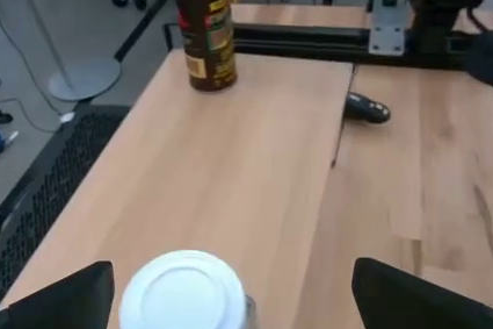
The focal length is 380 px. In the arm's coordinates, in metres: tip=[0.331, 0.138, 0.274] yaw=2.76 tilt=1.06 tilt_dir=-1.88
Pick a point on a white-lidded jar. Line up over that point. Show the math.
White-lidded jar: pixel (182, 315)
Going straight down, the gripper lands at: (244, 315)
Offset right in the image ≈ -0.021 m
Offset up in the image ≈ 0.000 m
Image right, in the arm's axes = (cos(yaw), sin(yaw)) = (cos(2.76), sin(2.76)) = (-0.928, 0.372)
Image up, in the arm's axes = (-sin(yaw), cos(yaw)) = (-0.372, -0.928)
Move = offset right * image right + offset up * image up = -0.021 * (-0.928, 0.372) + 0.000 * (-0.372, -0.928) = (0.019, -0.008) m
Target = tip + move = (0.331, 0.138) + (0.019, -0.008) = (0.350, 0.130) m
Distance to move = sqrt(0.019^2 + (-0.008)^2) = 0.021 m
Lined up before moving (within 0.02 m)? 0.021 >= 0.02, so no
